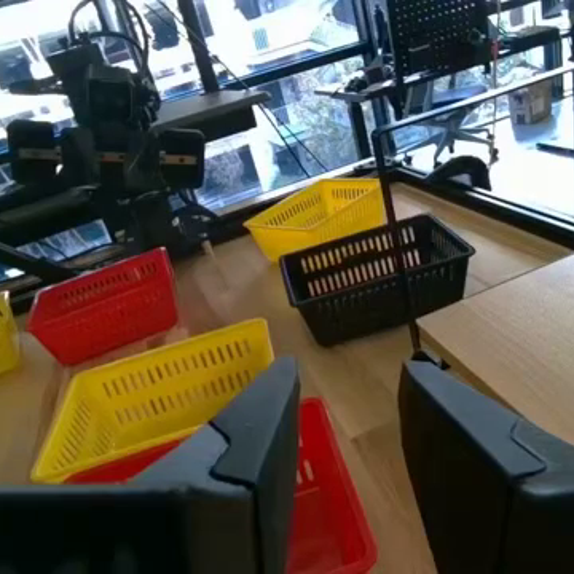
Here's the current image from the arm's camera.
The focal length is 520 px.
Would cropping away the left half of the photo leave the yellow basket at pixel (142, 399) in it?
no
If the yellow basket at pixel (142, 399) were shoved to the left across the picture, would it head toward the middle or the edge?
the edge
